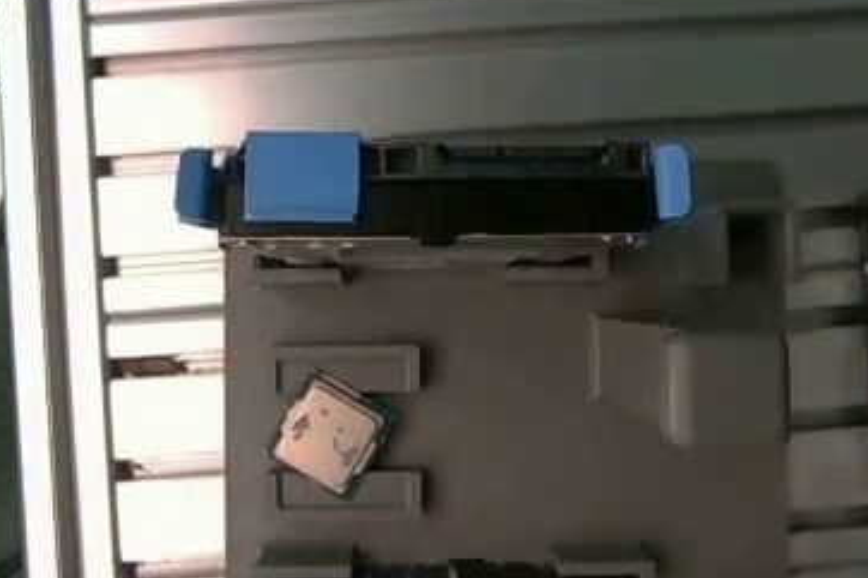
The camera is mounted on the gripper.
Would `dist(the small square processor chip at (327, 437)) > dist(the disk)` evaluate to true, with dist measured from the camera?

yes

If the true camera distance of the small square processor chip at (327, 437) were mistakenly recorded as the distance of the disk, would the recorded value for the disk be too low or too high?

too high

